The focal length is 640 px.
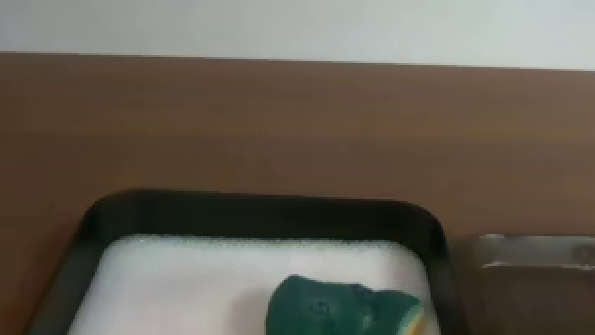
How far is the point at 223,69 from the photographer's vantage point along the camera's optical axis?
1.944 ft

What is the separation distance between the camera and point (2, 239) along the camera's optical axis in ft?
1.250

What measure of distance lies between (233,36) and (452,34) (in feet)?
0.690

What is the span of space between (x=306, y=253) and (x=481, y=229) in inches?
4.78

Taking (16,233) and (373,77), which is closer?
(16,233)

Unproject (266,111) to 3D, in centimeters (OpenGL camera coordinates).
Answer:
(-2.4, 4.6, -52.7)

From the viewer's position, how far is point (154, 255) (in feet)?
1.163

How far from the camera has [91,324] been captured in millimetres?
313

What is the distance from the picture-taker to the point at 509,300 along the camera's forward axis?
0.346 m

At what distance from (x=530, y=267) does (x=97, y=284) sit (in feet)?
0.791

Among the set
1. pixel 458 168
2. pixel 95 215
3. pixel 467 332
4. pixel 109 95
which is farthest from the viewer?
pixel 109 95

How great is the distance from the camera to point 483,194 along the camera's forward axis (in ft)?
1.429

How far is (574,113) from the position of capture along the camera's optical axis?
1.796 feet

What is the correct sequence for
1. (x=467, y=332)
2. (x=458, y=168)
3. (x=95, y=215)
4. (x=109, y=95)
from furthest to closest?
(x=109, y=95) > (x=458, y=168) > (x=95, y=215) > (x=467, y=332)

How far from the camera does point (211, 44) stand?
0.611 m

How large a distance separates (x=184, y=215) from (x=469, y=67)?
36.6 centimetres

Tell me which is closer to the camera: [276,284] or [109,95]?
[276,284]

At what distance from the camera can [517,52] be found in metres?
0.621

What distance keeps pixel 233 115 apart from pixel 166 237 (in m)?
0.177

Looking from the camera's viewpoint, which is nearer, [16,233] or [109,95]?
[16,233]

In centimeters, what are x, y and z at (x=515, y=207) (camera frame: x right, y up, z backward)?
(14.7, -2.7, -42.3)

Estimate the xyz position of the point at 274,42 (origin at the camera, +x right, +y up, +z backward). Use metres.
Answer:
(-0.021, 0.120, -0.611)

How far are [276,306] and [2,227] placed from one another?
193 millimetres
